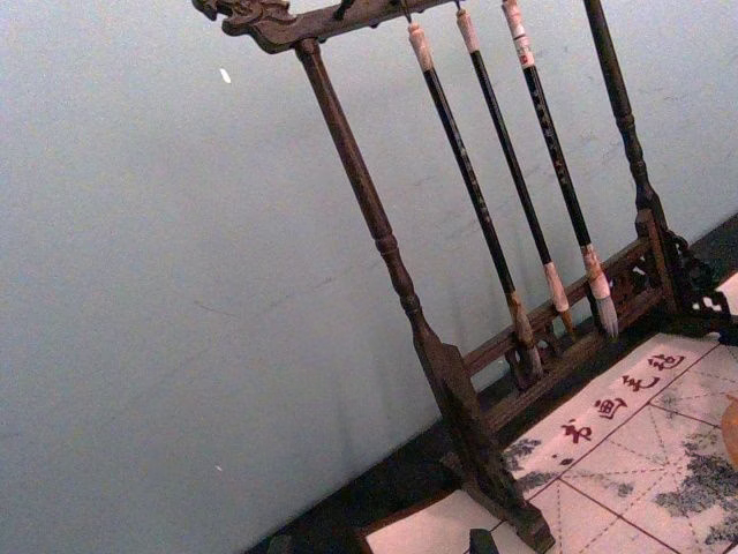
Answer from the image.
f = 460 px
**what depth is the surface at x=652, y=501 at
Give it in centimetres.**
22.6

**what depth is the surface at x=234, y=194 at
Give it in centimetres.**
35.5

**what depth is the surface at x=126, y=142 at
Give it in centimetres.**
32.3

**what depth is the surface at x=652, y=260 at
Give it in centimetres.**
34.4

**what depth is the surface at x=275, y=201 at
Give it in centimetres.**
36.7

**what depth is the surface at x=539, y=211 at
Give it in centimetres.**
46.2

